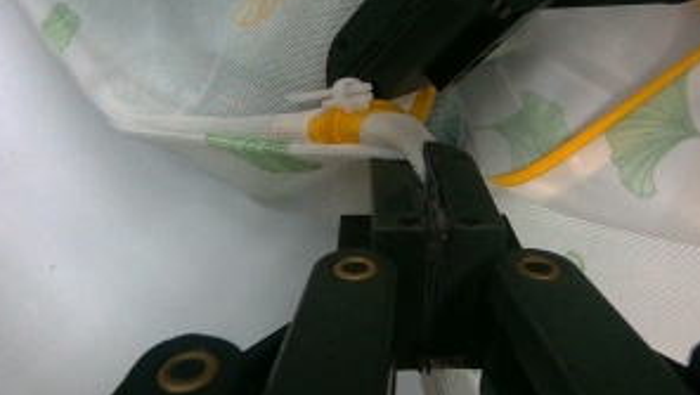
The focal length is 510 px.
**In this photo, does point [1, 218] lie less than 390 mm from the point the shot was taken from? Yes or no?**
Yes

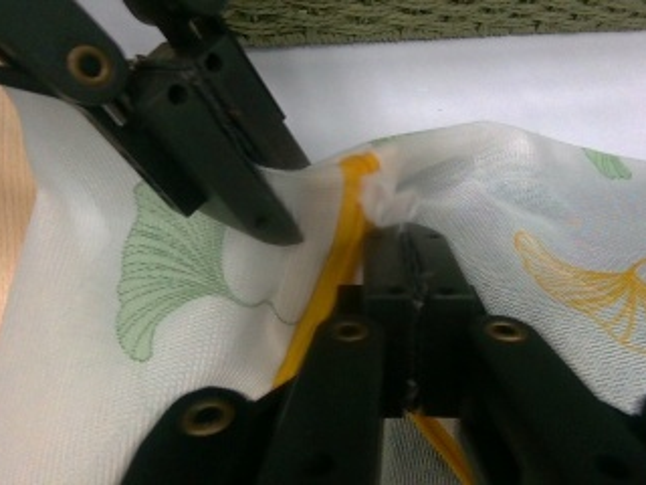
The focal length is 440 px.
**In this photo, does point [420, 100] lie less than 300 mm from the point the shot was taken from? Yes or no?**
Yes

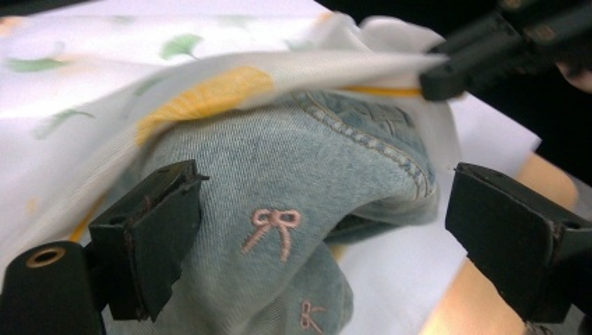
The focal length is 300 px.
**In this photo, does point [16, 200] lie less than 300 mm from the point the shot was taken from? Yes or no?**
Yes

